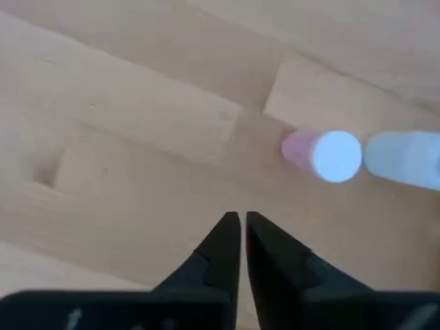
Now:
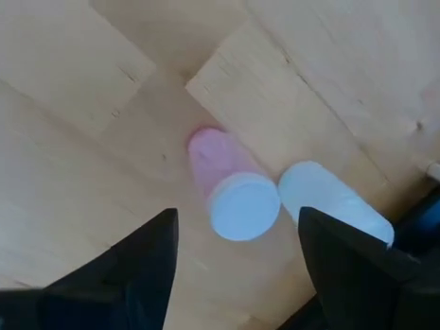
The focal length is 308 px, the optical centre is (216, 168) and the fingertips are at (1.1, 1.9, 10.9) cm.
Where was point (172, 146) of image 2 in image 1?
[269, 155]
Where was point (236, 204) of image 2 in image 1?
[328, 152]
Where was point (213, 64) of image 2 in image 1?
[276, 90]
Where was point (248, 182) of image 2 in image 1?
[330, 134]
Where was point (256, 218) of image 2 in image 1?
[348, 160]
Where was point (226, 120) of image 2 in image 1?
[300, 122]
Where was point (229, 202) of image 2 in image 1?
[323, 152]
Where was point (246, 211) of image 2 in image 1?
[338, 156]
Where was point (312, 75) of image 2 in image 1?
[350, 68]
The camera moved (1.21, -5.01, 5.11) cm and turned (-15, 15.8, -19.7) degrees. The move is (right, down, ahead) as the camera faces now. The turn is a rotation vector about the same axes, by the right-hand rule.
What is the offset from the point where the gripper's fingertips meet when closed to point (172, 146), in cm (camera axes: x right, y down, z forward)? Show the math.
In image 1: (269, 155)
Lens distortion: small
Without the rotation = (269, 155) rotated by (15, -15.8, 19.7) degrees = (201, 78)
Shift in y = 78 - 146 = -68 px
Pixels from centre = 78 - 168 = -90 px
Depth = (focal length × move down - pixels from centre × move ahead) / shift = (308 × (-5.01) - (-90) × 5.11) / (-68) = (-1543.08 - (-459.9)) / (-68) = -1083.18 / (-68) = 15.9 cm
Right of the camera = (x - centre x) × depth / focal length = (172 - 216) × 15.9 / 308 = -2.3 cm
Down from the camera = (y - centre y) × depth / focal length = (146 - 168) × 15.9 / 308 = -1.1 cm
Offset = (right, down, depth) - fingertips = (-2.3, -1.1, 15.9) - (1.1, 1.9, 10.9) = (-3.4, -3.0, 5.0) cm
Between the fingers? no
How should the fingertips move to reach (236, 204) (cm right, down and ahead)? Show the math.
In image 1: (328, 152)
Lens distortion: small
Without the rotation = (328, 152) rotated by (15, -15.8, 19.7) degrees = (254, 97)
Shift in y = 97 - 204 = -107 px
Pixels from centre = 97 - 168 = -71 px
Depth = (focal length × move down - pixels from centre × move ahead) / shift = (308 × (-5.01) - (-71) × 5.11) / (-107) = (-1543.08 - (-362.81)) / (-107) = -1180.27 / (-107) = 11.0 cm
Right of the camera = (x - centre x) × depth / focal length = (236 - 216) × 11.0 / 308 = 0.7 cm
Down from the camera = (y - centre y) × depth / focal length = (204 - 168) × 11.0 / 308 = 1.3 cm
Offset = (right, down, depth) - fingertips = (0.7, 1.3, 11.0) - (1.1, 1.9, 10.9) = (-0.4, -0.6, 0.1) cm
Between the fingers? yes
